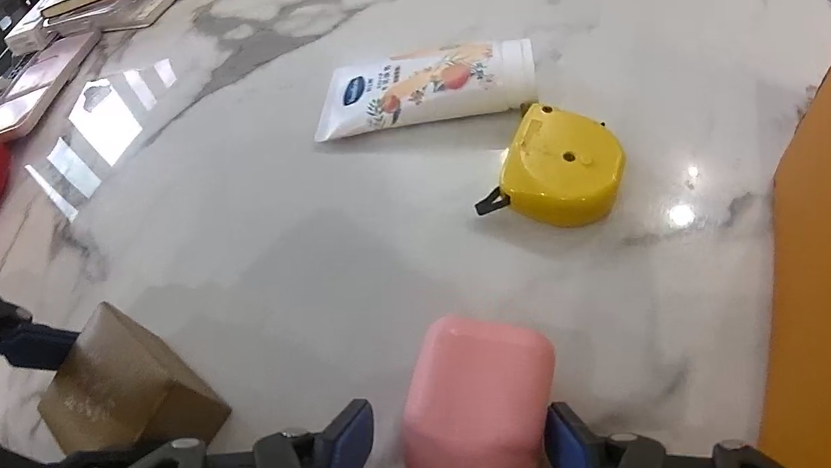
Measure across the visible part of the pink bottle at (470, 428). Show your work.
True size ≈ 3.6 cm
Edge pixels: (402, 419), (543, 439)
Apparent size = √((543 - 402)² + (439 - 419)²) = 142 px
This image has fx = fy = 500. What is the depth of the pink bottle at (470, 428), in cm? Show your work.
Distance = focal length · true size / apparent size = 500 · 3.6 / 142 = 12.7 cm
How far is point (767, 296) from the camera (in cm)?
18.8
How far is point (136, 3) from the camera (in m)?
0.331
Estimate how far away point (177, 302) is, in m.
0.213
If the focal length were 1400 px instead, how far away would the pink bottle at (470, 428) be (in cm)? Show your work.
Distance = focal length · true size / apparent size = 1400 · 3.6 / 142 = 35.5 cm
